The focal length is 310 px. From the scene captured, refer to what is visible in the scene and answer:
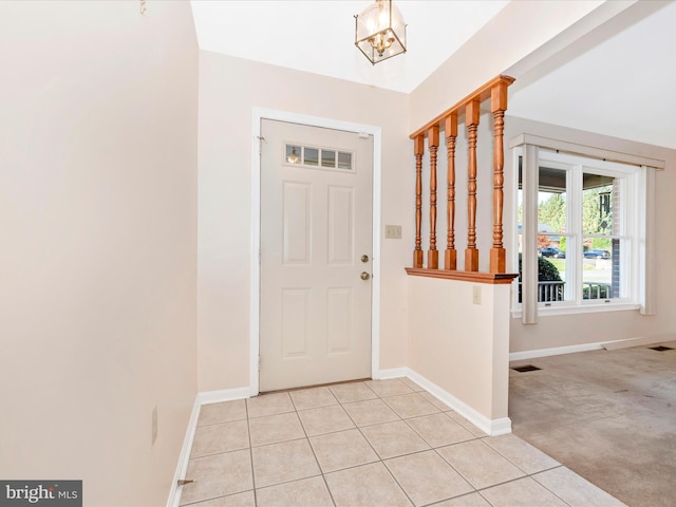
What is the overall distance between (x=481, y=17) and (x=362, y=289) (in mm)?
2128

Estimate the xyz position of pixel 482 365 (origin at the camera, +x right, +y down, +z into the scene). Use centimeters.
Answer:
(95, 74, 204)

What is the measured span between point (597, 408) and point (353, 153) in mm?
2718

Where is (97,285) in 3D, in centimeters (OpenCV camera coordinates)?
(-57, 8, 74)

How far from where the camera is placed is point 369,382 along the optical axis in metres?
2.72

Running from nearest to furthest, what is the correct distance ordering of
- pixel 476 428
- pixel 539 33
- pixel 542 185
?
pixel 539 33 → pixel 476 428 → pixel 542 185

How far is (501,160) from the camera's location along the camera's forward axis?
6.56 ft

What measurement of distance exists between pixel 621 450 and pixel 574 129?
334 cm

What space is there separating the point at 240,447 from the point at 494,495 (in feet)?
4.38

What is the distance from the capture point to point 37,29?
530mm

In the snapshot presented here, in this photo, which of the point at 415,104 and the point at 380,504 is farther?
the point at 415,104

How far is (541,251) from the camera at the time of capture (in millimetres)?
3670

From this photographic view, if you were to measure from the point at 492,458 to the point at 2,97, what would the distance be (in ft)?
7.46

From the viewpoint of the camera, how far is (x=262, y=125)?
8.25 ft

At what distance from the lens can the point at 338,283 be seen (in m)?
2.71

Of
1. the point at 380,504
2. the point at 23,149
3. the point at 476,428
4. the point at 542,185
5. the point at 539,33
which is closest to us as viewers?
the point at 23,149

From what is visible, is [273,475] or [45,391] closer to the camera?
[45,391]

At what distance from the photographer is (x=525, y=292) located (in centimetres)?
332

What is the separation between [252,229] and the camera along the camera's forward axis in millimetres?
2451

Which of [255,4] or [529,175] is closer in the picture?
[255,4]

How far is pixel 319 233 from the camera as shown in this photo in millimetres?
2652

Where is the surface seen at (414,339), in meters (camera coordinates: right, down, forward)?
(0.69, 0.77, 2.80)

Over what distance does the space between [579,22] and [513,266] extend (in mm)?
2369
